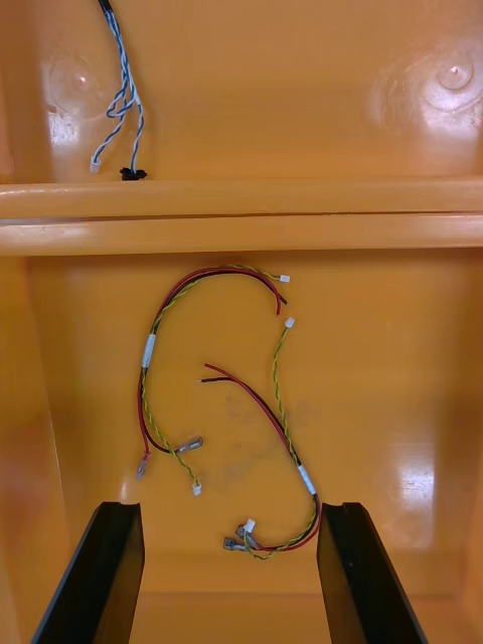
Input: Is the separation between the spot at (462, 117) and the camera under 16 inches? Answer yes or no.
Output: Yes
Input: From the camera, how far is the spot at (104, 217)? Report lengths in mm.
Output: Approximately 179 millimetres
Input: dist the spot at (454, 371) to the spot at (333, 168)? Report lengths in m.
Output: Approximately 0.153 metres
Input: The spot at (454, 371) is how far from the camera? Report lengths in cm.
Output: Approximately 25.9 centimetres
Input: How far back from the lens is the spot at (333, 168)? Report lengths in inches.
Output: Approximately 9.0 inches
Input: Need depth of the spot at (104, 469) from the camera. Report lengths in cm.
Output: Approximately 28.4 centimetres
